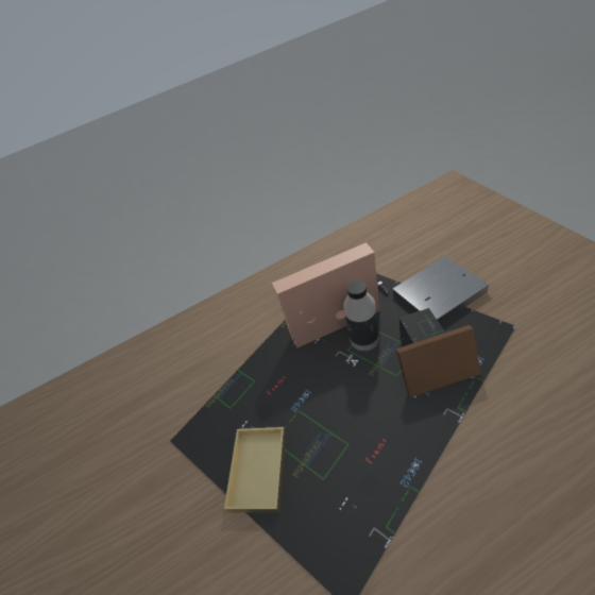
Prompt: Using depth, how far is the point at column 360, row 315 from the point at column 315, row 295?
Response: 8cm

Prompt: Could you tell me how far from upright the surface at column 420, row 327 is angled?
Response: 90°

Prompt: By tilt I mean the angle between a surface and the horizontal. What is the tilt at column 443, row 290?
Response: 0°

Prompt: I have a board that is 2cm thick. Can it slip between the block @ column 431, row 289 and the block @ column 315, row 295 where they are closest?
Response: yep

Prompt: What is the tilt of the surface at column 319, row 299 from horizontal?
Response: 90°

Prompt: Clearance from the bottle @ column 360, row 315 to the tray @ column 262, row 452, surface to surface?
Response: 19cm

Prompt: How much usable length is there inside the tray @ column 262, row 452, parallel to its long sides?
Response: 11cm

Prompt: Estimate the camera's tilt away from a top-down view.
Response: 45°

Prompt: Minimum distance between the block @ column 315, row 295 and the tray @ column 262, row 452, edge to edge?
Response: 16cm

